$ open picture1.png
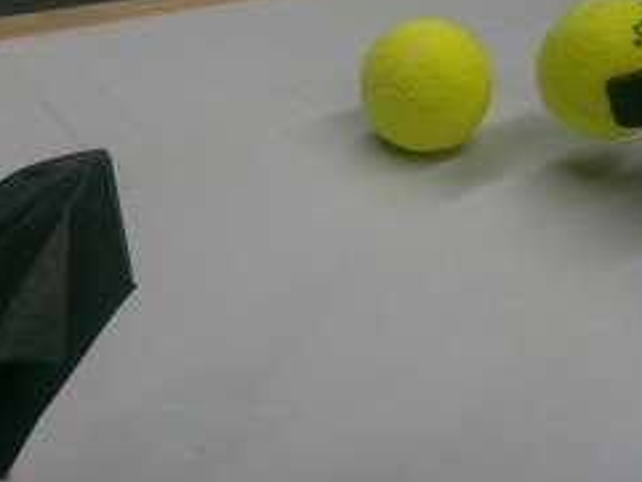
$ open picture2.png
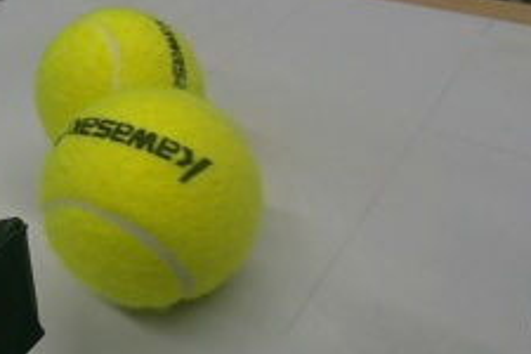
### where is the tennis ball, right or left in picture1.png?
right

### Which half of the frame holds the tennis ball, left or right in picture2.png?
left

